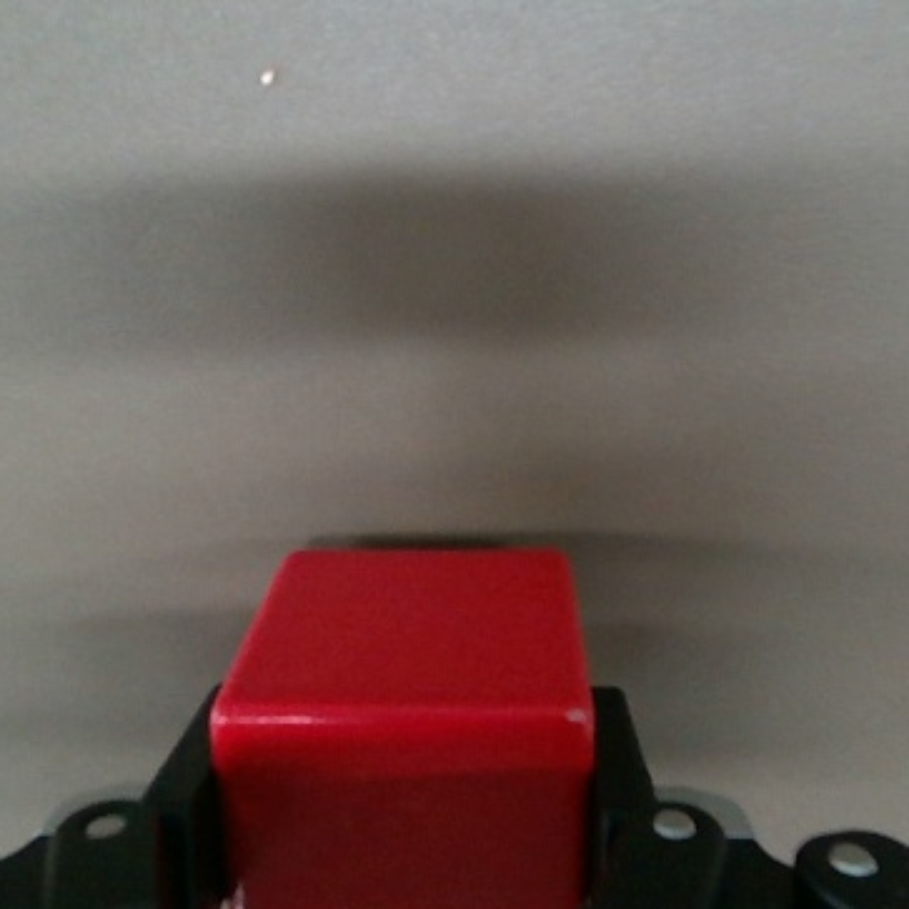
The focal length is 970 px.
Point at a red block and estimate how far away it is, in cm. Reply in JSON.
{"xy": [404, 699], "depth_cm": 12.3}
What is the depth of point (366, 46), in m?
0.15
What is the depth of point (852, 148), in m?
0.15
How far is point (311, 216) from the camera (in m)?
0.16
